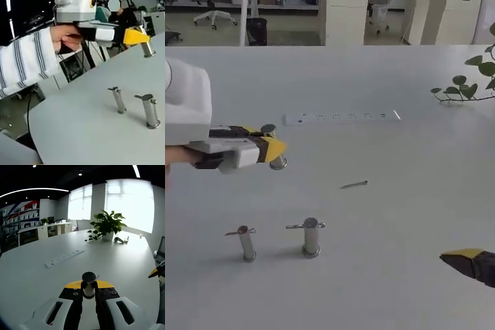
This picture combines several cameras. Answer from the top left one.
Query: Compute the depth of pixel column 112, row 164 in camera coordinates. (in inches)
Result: It's 8.7 in away.
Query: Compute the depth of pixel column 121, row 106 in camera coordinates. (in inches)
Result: It's 12.8 in away.
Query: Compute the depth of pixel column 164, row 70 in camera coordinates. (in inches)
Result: It's 16.9 in away.
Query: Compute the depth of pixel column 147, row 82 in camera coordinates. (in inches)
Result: It's 16.0 in away.
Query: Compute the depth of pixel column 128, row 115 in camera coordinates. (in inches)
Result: It's 12.4 in away.
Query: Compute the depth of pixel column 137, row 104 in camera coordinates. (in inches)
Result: It's 13.2 in away.
